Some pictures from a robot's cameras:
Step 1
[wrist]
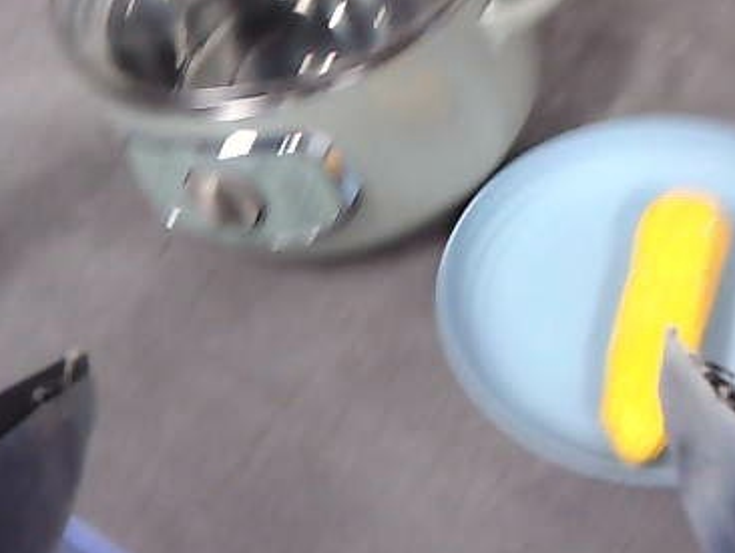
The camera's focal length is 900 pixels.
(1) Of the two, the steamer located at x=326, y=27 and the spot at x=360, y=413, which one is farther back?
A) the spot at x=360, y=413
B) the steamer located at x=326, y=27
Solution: B)
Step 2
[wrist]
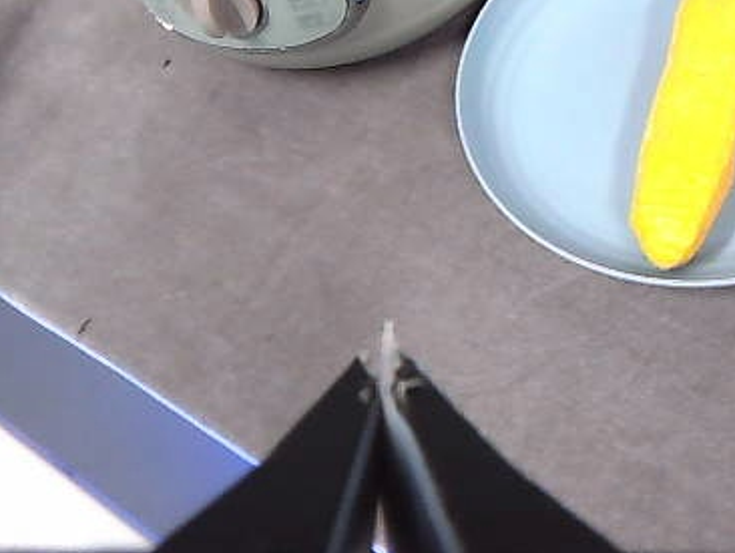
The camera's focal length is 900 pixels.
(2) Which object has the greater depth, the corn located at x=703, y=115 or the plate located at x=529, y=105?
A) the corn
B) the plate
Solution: B)
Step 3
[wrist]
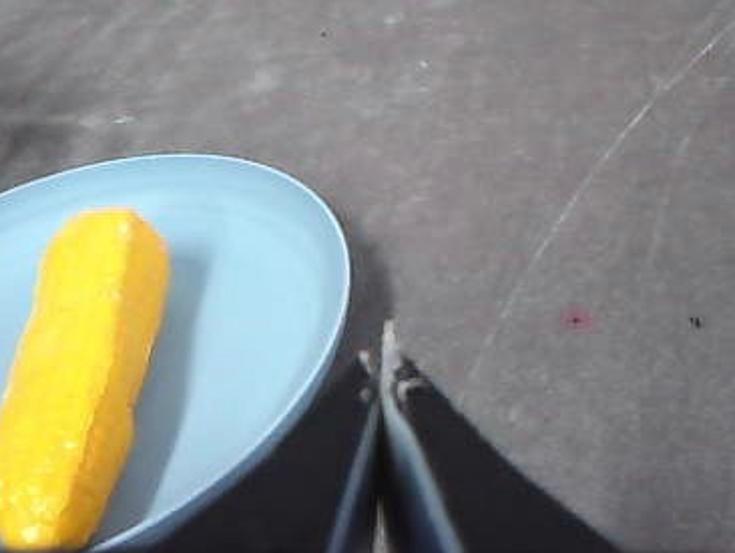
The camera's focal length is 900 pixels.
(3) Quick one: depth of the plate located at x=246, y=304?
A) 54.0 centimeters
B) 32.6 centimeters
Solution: B)
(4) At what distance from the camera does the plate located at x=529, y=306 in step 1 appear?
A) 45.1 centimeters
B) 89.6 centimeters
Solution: A)
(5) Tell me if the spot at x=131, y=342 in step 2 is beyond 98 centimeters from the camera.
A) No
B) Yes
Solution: A)
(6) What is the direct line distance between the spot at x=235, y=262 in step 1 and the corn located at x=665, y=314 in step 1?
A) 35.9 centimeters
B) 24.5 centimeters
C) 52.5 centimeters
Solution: B)
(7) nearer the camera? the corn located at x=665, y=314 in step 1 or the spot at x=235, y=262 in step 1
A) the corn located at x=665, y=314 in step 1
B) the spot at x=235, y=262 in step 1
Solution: A)
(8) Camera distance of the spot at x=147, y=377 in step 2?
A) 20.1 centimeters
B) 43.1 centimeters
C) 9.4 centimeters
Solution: B)
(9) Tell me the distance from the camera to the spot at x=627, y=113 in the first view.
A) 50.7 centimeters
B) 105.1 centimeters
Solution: A)
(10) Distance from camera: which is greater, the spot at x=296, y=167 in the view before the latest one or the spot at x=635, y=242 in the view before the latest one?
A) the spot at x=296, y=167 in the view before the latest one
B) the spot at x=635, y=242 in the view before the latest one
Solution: A)
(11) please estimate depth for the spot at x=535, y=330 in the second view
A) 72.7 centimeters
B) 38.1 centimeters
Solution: B)
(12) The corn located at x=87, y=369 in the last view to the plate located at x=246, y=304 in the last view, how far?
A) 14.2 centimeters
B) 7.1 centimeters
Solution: B)
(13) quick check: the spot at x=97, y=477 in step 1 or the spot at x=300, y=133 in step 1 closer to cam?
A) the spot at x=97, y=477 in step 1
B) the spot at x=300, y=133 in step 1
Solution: B)
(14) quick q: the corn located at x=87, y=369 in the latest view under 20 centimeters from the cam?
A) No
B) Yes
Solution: A)
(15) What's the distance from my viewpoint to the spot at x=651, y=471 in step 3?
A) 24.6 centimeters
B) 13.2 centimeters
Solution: A)
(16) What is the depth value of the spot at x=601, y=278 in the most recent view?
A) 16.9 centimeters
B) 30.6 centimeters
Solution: B)
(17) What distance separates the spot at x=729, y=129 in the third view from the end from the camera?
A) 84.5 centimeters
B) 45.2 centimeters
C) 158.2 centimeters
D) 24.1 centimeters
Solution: B)
